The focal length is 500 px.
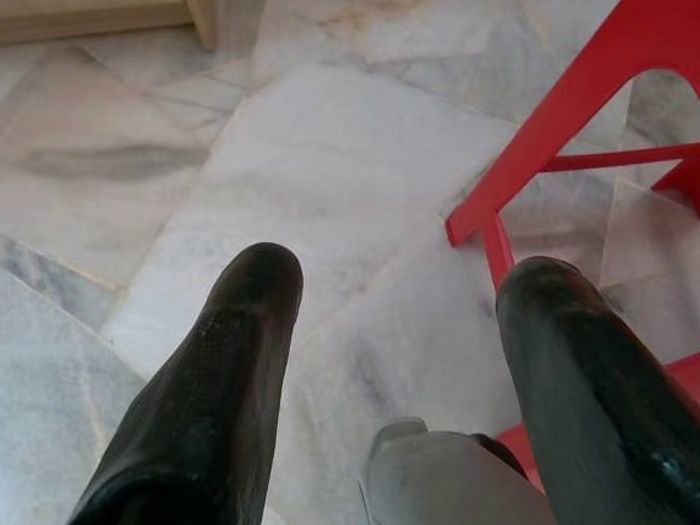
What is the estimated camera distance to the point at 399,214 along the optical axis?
66.6 centimetres

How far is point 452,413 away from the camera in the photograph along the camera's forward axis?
57.5 cm

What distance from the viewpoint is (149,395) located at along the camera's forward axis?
0.06m

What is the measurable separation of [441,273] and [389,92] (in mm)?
296

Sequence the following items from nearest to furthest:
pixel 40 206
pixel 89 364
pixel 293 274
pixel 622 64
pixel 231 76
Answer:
pixel 293 274
pixel 622 64
pixel 89 364
pixel 40 206
pixel 231 76

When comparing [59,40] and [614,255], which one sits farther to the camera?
[59,40]

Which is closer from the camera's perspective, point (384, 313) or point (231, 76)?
point (384, 313)

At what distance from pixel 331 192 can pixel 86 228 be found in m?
0.33

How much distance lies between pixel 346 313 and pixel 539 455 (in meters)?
0.54

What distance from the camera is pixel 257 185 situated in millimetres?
681

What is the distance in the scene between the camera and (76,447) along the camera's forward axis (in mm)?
563

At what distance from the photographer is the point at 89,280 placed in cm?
63.1

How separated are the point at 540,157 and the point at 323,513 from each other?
0.42 m

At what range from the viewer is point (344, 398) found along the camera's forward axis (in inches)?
22.84

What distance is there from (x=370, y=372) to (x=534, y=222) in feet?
0.99

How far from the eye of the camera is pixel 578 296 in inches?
3.17

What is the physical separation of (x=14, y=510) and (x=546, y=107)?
0.67 metres

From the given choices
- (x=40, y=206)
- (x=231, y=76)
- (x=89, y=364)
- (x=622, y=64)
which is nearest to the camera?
(x=622, y=64)

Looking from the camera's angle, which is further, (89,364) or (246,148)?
(246,148)

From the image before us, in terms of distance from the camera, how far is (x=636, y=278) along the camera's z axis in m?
0.64

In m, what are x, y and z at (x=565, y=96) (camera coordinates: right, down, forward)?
(0.162, -0.125, 0.367)

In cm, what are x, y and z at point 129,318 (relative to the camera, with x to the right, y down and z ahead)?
(-27.1, 6.9, 61.4)

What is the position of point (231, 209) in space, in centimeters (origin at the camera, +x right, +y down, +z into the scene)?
(-15.8, -7.1, 66.7)
